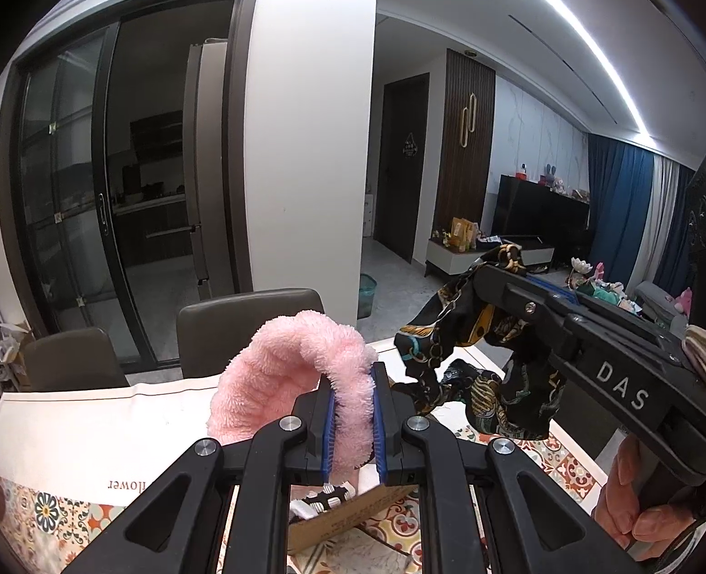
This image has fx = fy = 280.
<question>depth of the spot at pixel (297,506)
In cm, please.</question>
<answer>It's 25.5cm away.</answer>
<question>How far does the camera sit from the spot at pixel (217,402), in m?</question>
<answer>Estimated at 0.101m.</answer>
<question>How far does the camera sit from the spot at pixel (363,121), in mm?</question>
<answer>Around 1183mm.</answer>
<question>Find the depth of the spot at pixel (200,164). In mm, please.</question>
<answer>1168mm or so.</answer>
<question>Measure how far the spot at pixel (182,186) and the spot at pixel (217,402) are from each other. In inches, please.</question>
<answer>Estimated: 139.5in.</answer>
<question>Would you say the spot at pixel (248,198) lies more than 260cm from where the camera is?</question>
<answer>No</answer>
